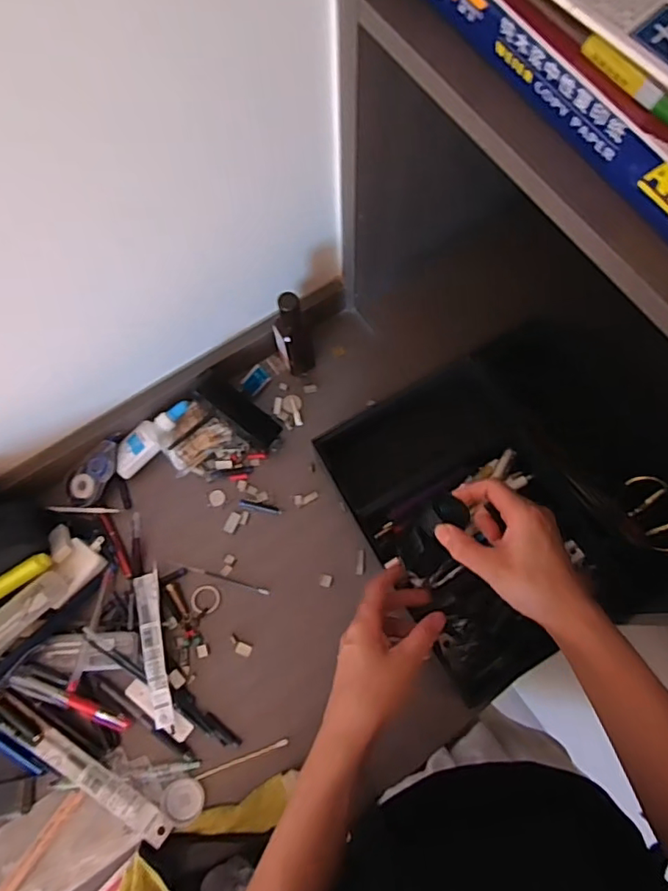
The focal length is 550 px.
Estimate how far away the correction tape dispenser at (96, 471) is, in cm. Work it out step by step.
Endpoints: (121, 437), (67, 495)
Actual size ≈ 9.0 cm
Size in pixels = √((121 - 67)² + (495 - 437)²) = 79 px
Distance = focal length × actual size / size in pixels = 550 × 9.0 / 79 = 62.7 cm
